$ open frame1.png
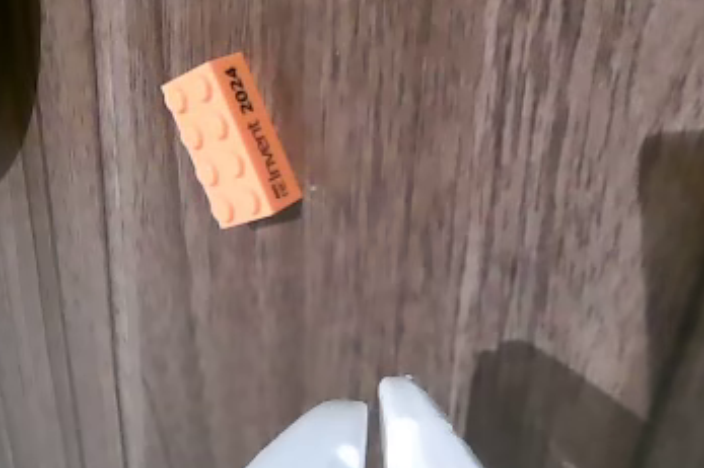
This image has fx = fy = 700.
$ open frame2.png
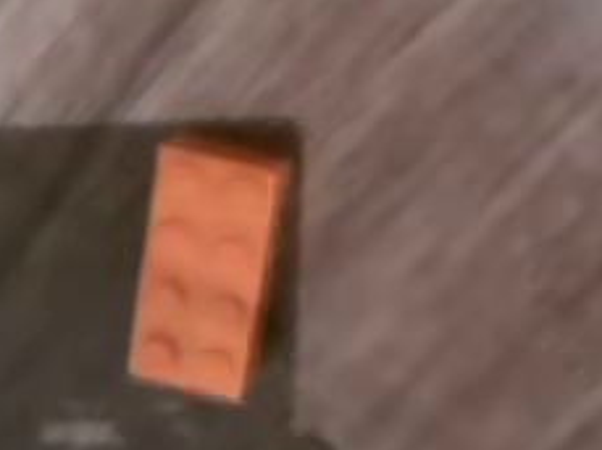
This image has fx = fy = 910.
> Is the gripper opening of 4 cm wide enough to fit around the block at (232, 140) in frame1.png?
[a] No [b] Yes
b
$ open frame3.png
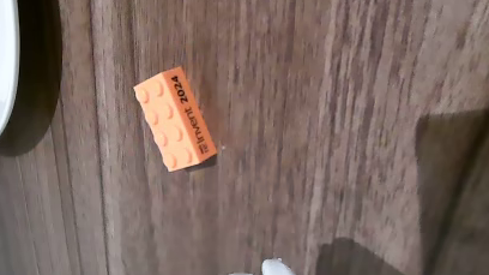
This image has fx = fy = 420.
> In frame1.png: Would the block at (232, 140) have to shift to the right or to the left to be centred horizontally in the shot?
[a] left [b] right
b
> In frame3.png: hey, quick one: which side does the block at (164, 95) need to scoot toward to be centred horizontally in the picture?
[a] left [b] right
b
